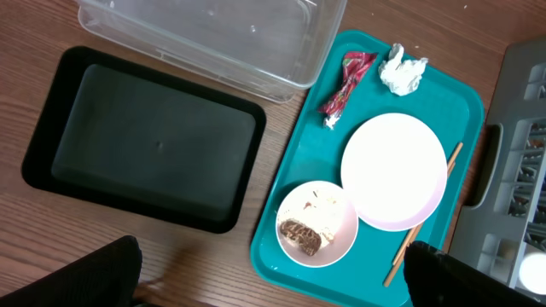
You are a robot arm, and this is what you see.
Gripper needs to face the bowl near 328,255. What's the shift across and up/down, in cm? About 8.1 cm right and 23.8 cm down.
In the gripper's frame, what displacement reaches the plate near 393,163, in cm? It's 19.7 cm right, 14.1 cm down and 33.1 cm forward.
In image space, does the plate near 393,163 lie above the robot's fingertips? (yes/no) Yes.
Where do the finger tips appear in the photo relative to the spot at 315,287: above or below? In the photo, the finger tips are above the spot at 315,287.
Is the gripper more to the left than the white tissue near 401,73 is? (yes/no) Yes
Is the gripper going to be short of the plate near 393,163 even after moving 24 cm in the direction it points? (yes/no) Yes
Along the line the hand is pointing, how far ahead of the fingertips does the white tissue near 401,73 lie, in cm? It's 37.0 cm.
